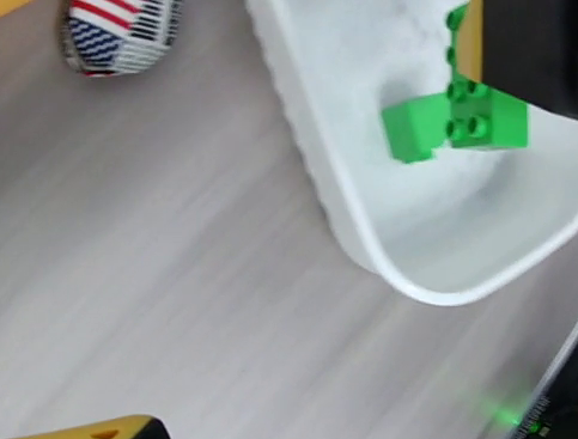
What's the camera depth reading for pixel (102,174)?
23.2 centimeters
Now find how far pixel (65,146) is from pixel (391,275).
16.5 centimeters
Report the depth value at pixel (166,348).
23.7 centimeters
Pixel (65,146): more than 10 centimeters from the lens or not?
Yes
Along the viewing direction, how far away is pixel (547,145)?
27.0 centimeters
